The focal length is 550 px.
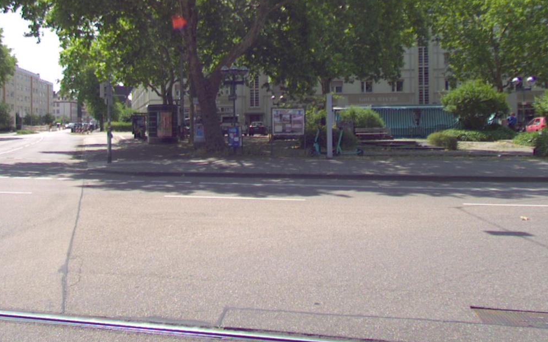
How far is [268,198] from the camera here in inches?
434

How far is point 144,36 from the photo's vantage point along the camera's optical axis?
40.1 metres

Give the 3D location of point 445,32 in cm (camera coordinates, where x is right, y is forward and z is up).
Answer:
(1456, 4859, 1171)

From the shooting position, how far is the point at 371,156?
70.8 feet

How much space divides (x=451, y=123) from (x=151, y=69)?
30.5m

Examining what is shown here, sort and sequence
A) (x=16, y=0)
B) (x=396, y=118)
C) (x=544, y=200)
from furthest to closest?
(x=396, y=118), (x=16, y=0), (x=544, y=200)

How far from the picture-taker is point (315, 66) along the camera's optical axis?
3244 centimetres

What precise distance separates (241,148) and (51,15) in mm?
14622

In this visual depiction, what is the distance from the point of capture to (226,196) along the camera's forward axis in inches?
443

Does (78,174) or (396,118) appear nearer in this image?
(78,174)

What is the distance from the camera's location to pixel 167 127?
3798 cm

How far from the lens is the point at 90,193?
1144 cm

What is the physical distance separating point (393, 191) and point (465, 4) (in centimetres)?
4111

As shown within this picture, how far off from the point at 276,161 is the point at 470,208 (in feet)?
33.8

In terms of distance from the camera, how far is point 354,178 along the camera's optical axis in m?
15.9

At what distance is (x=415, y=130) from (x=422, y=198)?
31.2 m

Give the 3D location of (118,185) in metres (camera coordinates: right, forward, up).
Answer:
(-3.84, 13.21, -0.36)

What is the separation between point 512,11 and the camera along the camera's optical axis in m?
44.2

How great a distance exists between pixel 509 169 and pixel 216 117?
1302 centimetres

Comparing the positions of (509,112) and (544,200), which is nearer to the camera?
(544,200)

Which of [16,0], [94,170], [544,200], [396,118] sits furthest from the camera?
[396,118]

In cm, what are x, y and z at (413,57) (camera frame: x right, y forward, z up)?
(1770, 7214, 1431)
